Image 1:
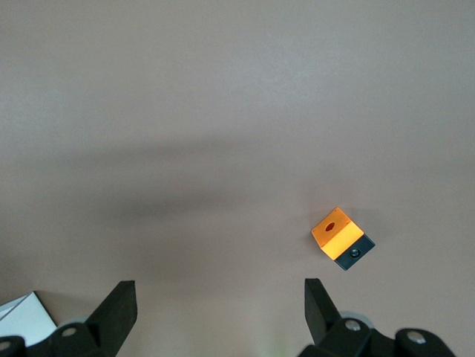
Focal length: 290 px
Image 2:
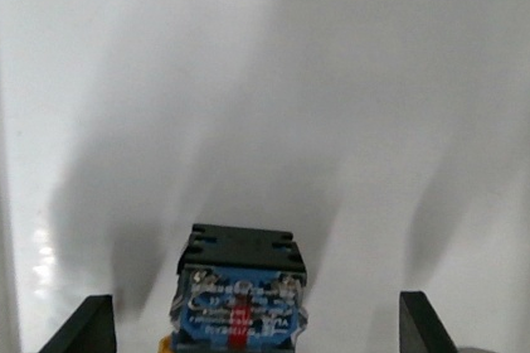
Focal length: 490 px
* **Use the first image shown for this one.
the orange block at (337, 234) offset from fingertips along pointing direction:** 12.5 in
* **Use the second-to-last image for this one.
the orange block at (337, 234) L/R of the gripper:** Right
